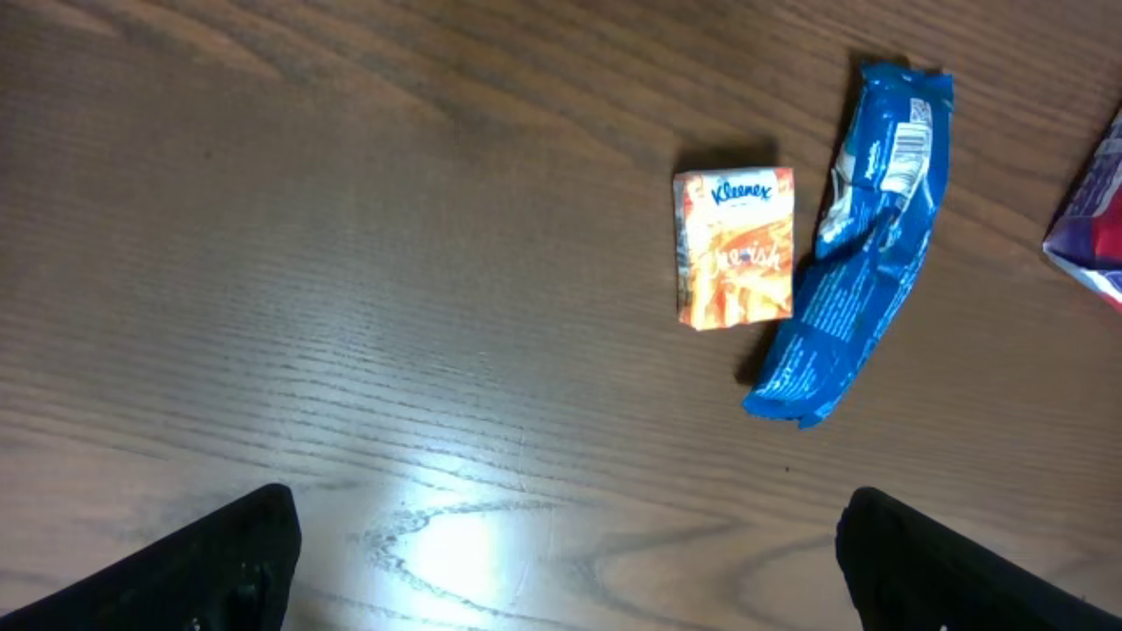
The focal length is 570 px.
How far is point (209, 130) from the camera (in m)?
0.238
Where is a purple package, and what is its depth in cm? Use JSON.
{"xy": [1084, 237], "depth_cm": 31.9}
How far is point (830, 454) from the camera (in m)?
0.340
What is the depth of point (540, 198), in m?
0.272
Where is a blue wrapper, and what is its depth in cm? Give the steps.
Pixel: (894, 158)
Endpoints: (799, 426), (926, 71)
Apparent size = √((926 − 799)² + (426 − 71)²) = 377 px
Actual size ≈ 19.2 cm
Distance = focal length × actual size / apparent size = 570 × 19.2 / 377 = 29.0 cm
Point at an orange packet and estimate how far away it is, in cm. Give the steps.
Pixel: (733, 204)
Endpoints: (732, 171), (739, 323)
Apparent size = √((739 − 732)² + (323 − 171)²) = 152 px
Actual size ≈ 7.2 cm
Distance = focal length × actual size / apparent size = 570 × 7.2 / 152 = 27.0 cm
